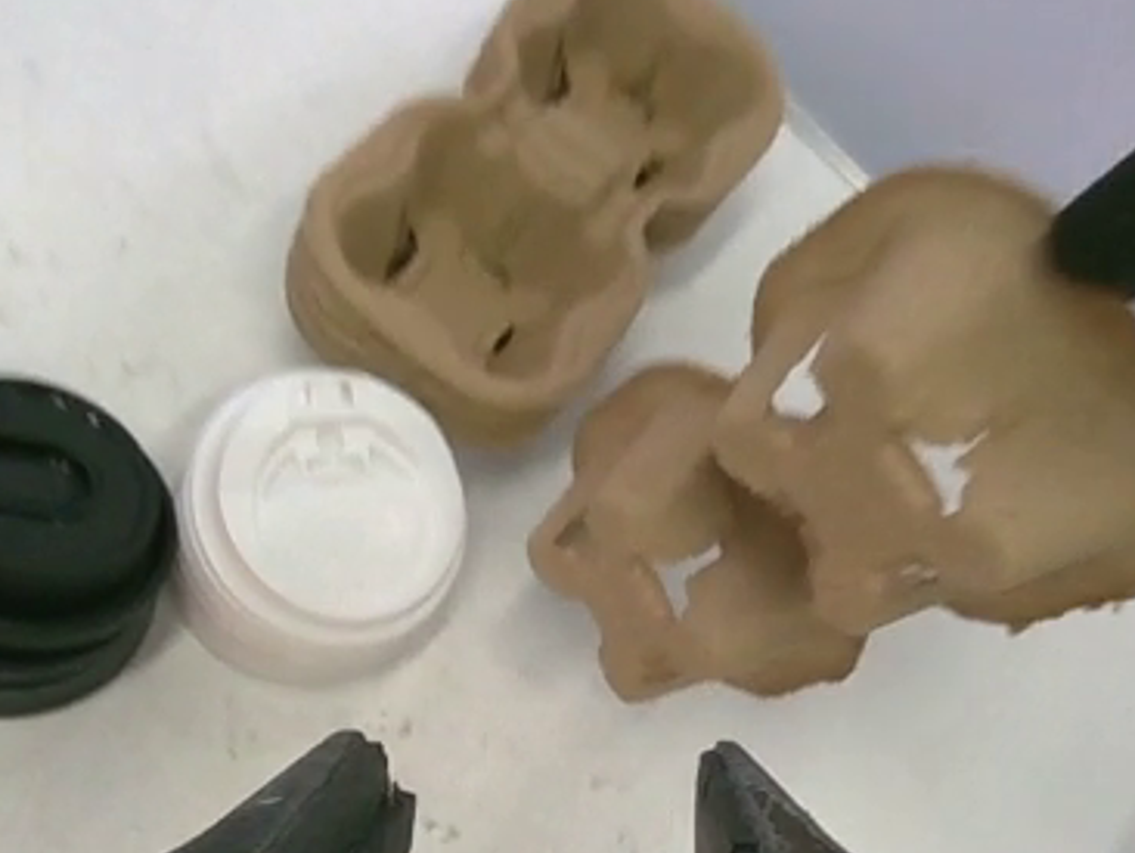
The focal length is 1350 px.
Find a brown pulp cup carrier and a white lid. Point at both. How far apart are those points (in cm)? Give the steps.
Brown pulp cup carrier: pixel (497, 209), depth ≈ 47.4 cm
White lid: pixel (324, 494), depth ≈ 40.4 cm
Difference in the image plane ≈ 11.7 cm
Depth difference = 47.4 - 40.4 = 7.0 cm
Straight-line distance = √(difference in the image plane² + depth difference²) = √(11.7² + 7.0²) = 13.6 cm
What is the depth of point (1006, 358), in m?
0.26
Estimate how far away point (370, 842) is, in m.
0.13
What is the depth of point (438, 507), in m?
0.42
